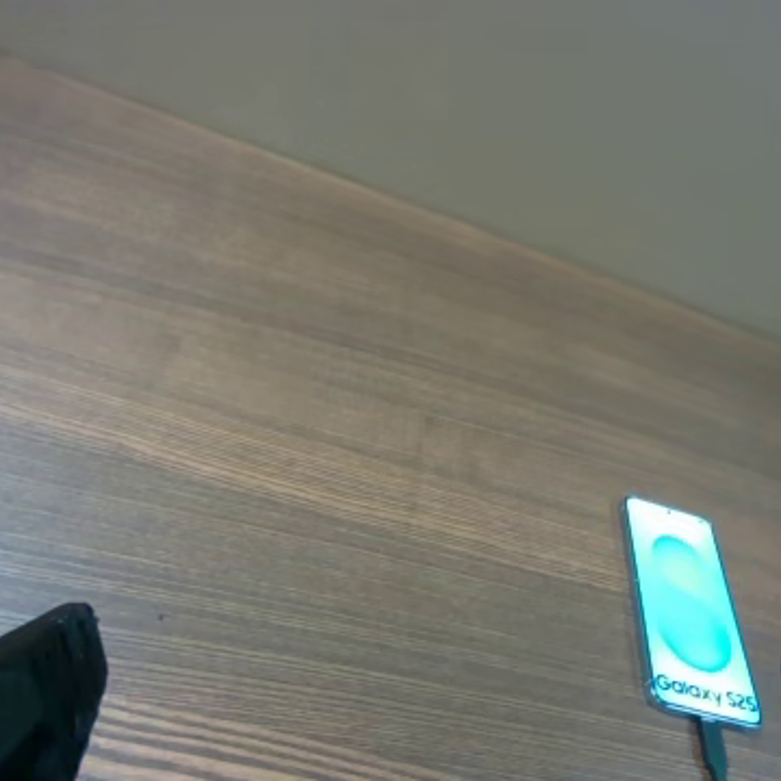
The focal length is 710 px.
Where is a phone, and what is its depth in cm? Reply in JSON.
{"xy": [701, 686], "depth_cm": 38.8}
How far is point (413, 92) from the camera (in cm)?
60.7
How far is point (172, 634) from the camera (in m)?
0.31
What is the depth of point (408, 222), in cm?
64.3
